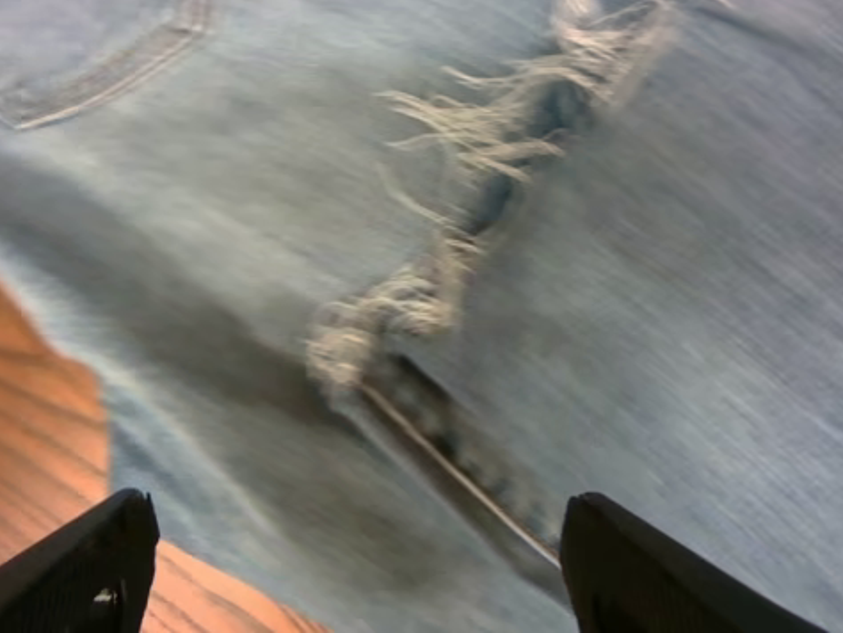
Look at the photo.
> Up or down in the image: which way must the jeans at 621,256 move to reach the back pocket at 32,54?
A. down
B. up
B
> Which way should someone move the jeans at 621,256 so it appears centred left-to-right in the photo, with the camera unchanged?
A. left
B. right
A
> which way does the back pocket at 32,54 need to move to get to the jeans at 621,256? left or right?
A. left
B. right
B
